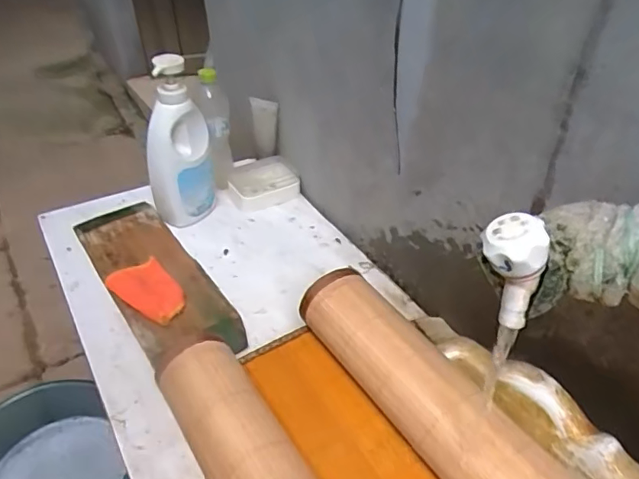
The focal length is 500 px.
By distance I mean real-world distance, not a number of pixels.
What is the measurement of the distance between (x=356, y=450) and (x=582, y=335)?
0.871ft

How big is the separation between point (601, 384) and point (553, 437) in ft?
0.259

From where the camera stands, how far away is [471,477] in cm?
46.3

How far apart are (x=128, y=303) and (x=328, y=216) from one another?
0.372 m

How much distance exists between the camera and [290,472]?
447mm

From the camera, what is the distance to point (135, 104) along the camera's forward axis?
1.917 meters

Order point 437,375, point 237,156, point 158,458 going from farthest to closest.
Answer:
point 237,156 → point 158,458 → point 437,375

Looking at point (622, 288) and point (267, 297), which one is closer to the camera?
point (622, 288)

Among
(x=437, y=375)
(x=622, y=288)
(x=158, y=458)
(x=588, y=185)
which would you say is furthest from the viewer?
(x=158, y=458)

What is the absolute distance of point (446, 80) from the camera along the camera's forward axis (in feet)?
1.819

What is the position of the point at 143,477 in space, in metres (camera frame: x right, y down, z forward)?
(-0.195, 0.266, 0.561)

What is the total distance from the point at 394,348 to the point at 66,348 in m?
0.912

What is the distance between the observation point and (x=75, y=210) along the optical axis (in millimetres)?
917

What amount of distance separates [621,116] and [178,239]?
2.238 ft

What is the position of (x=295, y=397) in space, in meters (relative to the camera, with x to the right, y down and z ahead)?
(-0.027, 0.182, 0.582)

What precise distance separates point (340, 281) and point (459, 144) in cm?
21.7

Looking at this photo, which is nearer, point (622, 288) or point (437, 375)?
point (622, 288)

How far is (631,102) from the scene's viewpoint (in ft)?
1.324

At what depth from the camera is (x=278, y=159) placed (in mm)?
978

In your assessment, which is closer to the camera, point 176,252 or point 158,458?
point 158,458

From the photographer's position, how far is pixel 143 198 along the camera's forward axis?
0.952 m

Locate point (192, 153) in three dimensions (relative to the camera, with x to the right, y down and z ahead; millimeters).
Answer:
(-209, -141, 829)

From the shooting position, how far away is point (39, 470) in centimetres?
94.7
